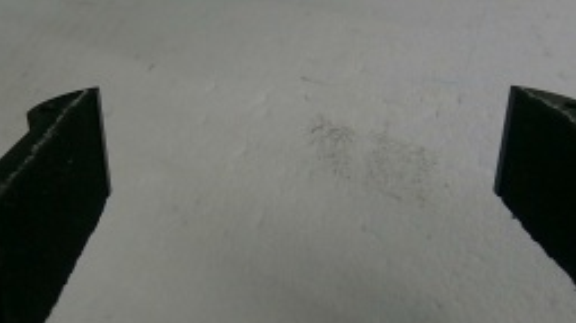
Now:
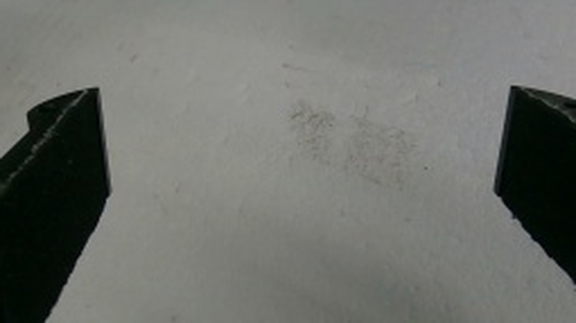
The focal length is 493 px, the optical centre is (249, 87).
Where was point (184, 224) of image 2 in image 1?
[203, 236]
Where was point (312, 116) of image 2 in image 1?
[332, 130]
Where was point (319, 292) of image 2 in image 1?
[341, 308]
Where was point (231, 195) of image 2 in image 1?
[251, 208]
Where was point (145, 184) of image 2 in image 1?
[164, 194]
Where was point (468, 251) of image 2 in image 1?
[490, 270]
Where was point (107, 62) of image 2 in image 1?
[124, 70]
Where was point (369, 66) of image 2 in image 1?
[388, 81]
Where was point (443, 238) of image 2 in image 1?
[465, 256]
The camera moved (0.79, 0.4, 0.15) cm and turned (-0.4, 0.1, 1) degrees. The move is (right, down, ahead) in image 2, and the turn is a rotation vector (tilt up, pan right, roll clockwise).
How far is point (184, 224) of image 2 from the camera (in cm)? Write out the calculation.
In image 1: (203, 236)
Lens distortion: small
Corrected for the turn = (203, 236) rotated by (0.4, -0.1, -1) degrees = (205, 233)
Shift in x = 205 - 184 = 21 px
Pixels from centre = 205 - 249 = -44 px
Depth = (focal length · move right - pixels from centre · move ahead) / shift = (493 · 0.79 - (-44) · 0.15) / 21 = (389.47 - (-6.6)) / 21 = 396.07 / 21 = 18.9 cm
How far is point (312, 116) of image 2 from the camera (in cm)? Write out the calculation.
In image 1: (332, 130)
Lens distortion: small
Corrected for the turn = (332, 130) rotated by (0.4, -0.1, -1) degrees = (332, 125)
Shift in x = 332 - 312 = 20 px
Pixels from centre = 332 - 249 = 83 px
Depth = (focal length · move right - pixels from centre · move ahead) / shift = (493 · 0.79 - 83 · 0.15) / 20 = (389.47 - 12.45) / 20 = 377.02 / 20 = 18.9 cm
